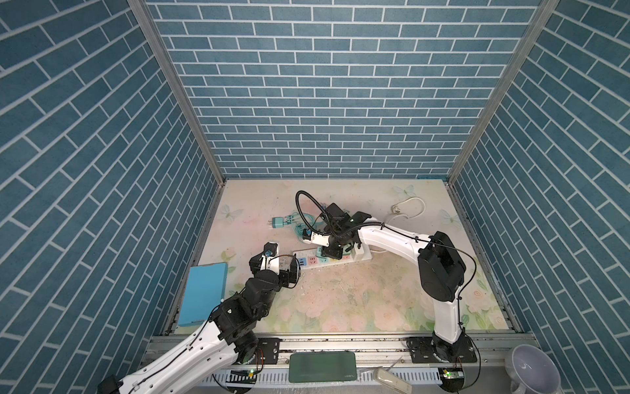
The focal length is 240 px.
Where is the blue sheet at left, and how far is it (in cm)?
(204, 289), 85.0 cm
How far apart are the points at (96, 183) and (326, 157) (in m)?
0.831
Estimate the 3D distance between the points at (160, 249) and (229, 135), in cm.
54.6
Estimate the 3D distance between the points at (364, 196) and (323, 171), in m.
0.250
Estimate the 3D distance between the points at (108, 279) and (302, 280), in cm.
55.7
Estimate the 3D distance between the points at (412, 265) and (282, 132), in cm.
78.0
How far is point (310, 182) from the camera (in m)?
1.228
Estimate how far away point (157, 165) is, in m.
0.813
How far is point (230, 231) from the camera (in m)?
1.052
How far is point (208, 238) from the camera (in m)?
1.018
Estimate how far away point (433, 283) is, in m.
0.515
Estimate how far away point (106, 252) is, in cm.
61.5
